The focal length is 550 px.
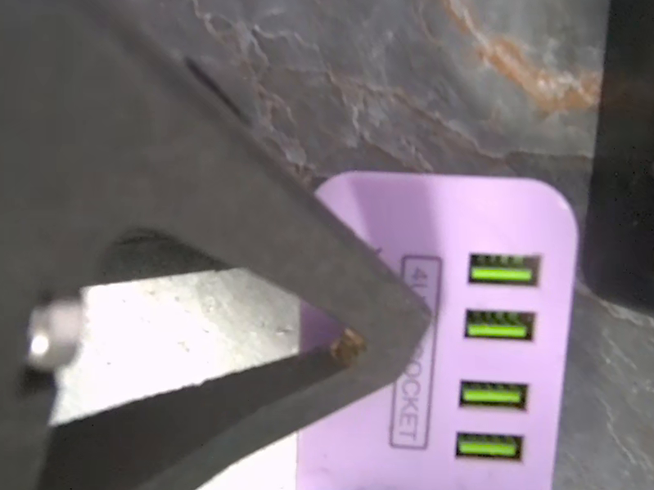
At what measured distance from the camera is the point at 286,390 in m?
0.08

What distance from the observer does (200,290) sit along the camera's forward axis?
0.432ft

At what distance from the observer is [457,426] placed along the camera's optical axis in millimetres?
98

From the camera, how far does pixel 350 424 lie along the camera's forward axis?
0.326 ft

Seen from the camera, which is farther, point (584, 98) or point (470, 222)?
point (584, 98)

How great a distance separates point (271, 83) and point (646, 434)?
118mm

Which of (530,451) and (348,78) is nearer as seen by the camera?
(530,451)

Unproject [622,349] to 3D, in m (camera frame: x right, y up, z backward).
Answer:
(0.071, -0.024, -0.127)

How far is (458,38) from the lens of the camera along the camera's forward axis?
0.408 feet

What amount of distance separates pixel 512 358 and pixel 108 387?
96 mm

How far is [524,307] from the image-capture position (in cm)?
9.6

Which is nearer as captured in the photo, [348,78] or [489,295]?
[489,295]

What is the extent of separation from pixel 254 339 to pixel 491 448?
60mm

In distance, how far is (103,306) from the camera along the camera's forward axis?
0.13 metres

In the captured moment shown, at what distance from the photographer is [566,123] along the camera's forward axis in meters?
0.12

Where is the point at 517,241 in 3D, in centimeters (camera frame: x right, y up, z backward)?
(3.3, 0.0, -9.5)

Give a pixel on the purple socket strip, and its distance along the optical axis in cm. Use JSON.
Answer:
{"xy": [417, 487], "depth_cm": 9.9}

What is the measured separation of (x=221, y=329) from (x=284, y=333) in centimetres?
1.5
